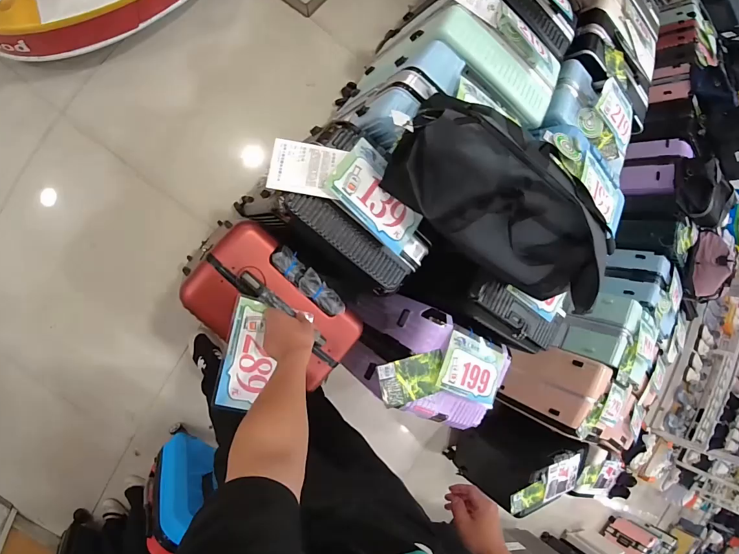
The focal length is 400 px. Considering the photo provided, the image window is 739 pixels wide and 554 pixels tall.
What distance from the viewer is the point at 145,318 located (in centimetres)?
110.3

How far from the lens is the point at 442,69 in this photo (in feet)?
2.530

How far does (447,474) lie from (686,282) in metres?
1.357

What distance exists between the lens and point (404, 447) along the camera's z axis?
1528mm

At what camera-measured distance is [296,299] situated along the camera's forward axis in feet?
2.432

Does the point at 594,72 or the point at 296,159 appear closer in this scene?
the point at 296,159

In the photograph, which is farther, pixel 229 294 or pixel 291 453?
pixel 229 294

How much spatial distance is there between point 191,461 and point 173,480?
0.100 m

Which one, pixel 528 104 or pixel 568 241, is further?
pixel 528 104

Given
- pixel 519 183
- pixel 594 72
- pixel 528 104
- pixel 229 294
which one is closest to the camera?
pixel 519 183

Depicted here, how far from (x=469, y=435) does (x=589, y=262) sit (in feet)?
3.402

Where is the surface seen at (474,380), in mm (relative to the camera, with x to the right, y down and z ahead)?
(256, 256, 929)

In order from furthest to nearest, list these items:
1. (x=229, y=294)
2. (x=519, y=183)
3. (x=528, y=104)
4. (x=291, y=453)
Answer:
(x=528, y=104) → (x=229, y=294) → (x=519, y=183) → (x=291, y=453)

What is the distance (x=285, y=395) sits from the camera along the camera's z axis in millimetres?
505

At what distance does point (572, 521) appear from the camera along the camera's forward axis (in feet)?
7.527

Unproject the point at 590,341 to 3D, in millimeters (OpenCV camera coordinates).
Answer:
(806, 247, 1283)

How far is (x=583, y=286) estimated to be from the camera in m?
0.741

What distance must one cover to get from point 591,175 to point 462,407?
68.2cm

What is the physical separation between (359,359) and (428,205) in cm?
48.6

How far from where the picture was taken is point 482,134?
54.0 centimetres

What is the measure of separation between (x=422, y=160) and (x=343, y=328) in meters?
0.368

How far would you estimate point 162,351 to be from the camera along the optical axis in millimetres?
1113

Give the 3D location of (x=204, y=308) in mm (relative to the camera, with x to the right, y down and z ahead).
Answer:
(-300, 62, 684)
